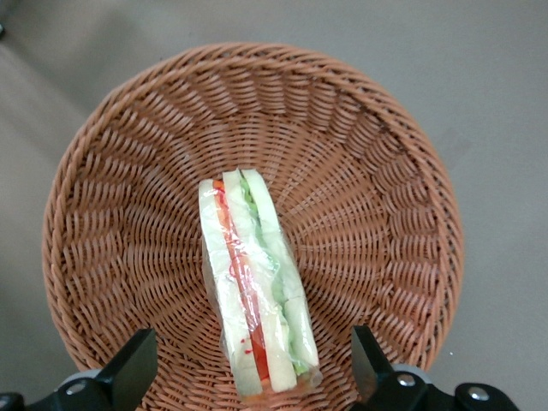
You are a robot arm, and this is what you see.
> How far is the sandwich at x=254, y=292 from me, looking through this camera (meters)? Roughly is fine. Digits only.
0.19
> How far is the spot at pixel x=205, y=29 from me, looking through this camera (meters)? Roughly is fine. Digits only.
0.27
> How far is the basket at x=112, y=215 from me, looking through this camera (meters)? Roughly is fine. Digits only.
0.27
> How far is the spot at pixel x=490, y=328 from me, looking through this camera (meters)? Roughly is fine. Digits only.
0.29
